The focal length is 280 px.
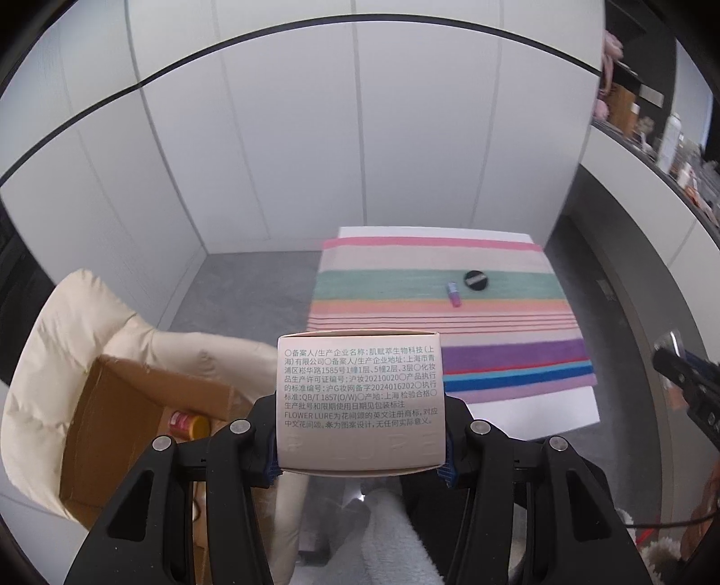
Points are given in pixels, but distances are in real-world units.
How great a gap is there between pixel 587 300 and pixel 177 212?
6.854ft

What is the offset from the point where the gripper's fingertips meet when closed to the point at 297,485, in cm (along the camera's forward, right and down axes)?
(26.6, -10.4, 27.8)

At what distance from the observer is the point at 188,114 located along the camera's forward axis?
0.745 metres

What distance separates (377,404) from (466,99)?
3.306 feet

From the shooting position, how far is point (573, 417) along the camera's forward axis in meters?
0.365

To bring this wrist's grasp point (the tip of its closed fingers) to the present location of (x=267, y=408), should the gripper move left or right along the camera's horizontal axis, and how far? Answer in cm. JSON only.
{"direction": "left", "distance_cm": 3.1}

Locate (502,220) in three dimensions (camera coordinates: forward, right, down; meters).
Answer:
(1.065, 0.643, -0.374)

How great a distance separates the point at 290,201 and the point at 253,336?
0.586 meters

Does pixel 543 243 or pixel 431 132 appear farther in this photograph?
pixel 543 243

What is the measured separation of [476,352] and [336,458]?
456mm

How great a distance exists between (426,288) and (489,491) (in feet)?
1.748

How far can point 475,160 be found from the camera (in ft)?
2.843

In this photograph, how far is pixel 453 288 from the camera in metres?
0.552

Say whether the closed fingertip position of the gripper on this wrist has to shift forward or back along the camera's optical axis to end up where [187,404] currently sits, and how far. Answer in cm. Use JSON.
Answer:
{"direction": "forward", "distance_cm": 25.2}

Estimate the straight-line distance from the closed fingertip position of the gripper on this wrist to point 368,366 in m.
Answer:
0.052

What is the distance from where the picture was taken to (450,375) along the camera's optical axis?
44.4 centimetres

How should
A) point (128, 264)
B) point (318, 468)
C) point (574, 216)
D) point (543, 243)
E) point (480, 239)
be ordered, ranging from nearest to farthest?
point (318, 468) → point (480, 239) → point (128, 264) → point (543, 243) → point (574, 216)

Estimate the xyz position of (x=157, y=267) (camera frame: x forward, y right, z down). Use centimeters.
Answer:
(99.3, -89.6, -16.6)

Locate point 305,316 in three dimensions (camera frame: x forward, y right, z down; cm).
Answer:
(108.6, -20.9, 4.4)

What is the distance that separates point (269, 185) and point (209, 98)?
0.469 meters

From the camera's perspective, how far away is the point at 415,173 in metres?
0.950

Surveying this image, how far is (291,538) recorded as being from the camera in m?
0.334

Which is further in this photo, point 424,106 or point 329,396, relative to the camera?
point 424,106

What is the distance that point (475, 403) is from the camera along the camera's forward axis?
41.1 cm

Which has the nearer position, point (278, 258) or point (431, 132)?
point (431, 132)

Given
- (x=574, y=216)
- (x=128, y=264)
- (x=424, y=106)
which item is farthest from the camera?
(x=574, y=216)

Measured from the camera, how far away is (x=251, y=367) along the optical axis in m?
0.419
